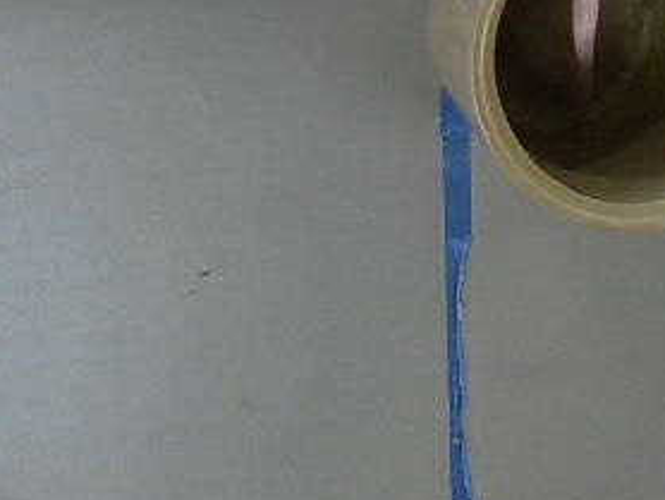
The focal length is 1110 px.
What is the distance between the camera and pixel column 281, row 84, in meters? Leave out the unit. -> 0.388
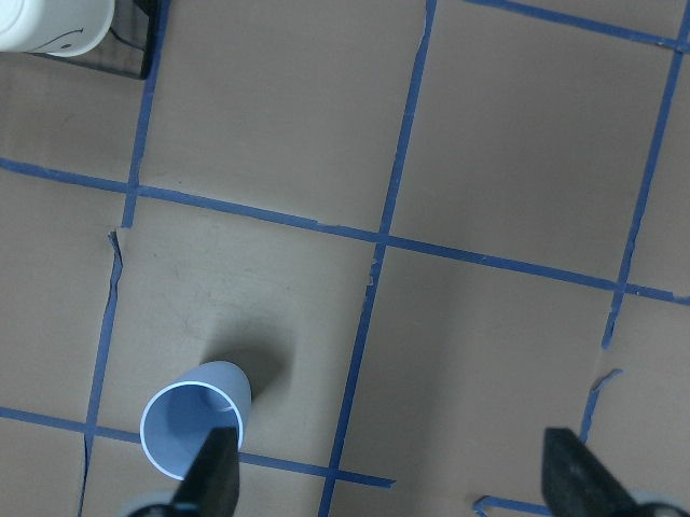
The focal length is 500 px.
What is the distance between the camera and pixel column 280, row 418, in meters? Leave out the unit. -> 0.490
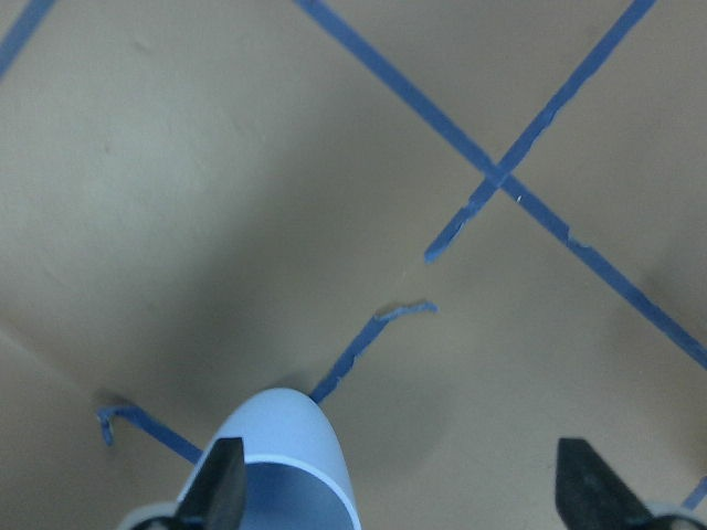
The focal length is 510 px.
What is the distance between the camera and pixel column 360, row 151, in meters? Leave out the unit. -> 0.285
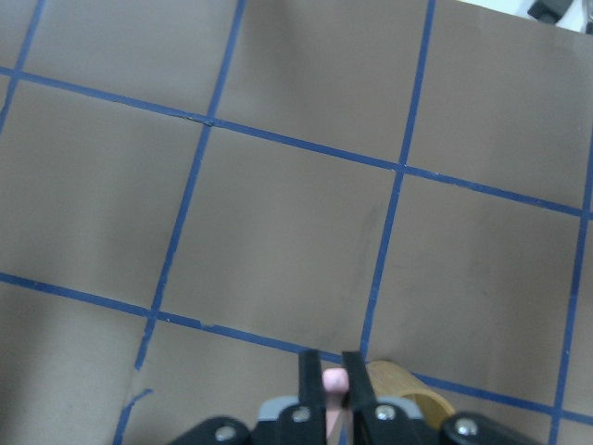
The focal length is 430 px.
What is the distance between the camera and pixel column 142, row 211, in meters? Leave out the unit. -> 0.508
